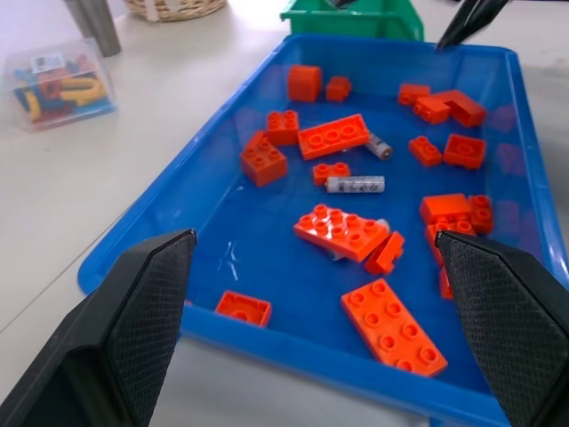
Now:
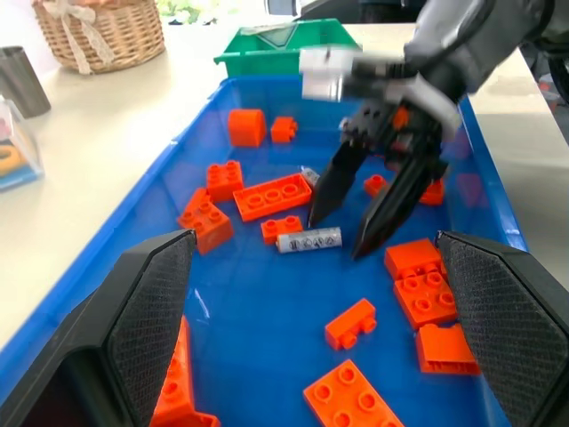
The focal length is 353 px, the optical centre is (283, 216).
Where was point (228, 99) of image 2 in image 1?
[290, 54]
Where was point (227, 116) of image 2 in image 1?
[288, 70]
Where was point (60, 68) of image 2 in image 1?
[128, 13]
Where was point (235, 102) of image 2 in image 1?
[296, 58]
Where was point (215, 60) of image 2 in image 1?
[281, 15]
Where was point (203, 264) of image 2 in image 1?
[260, 194]
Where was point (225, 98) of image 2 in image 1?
[287, 53]
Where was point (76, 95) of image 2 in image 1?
[144, 40]
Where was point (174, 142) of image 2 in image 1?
[244, 86]
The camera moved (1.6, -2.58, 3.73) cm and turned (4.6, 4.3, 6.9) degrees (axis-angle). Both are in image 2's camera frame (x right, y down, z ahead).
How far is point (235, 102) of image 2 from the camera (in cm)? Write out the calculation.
Match in image 1: (296, 58)
Lens distortion: small
With the camera's turn undone = (296, 58) rotated by (-4.6, -4.3, -6.9) degrees = (253, 92)
Disparity in x = 253 - 235 = 18 px
Pixels from centre = 253 - 283 = -30 px
Depth = (focal length · move right - pixels from centre · move ahead) / disparity = (353 · 1.6 - (-30) · 3.73) / 18 = (564.8 - (-111.9)) / 18 = 676.7 / 18 = 37.6 cm
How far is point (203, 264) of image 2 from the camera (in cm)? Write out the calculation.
Match in image 1: (260, 194)
Lens distortion: small
With the camera's turn undone = (260, 194) rotated by (-4.6, -4.3, -6.9) degrees = (233, 227)
Disparity in y = 227 - 264 = -37 px
Pixels from centre = 227 - 216 = 11 px
Depth = (focal length · move down - pixels from centre · move ahead) / disparity = (353 · (-2.58) - 11 · 3.73) / (-37) = (-910.74 - 41.03) / (-37) = -951.77 / (-37) = 25.7 cm
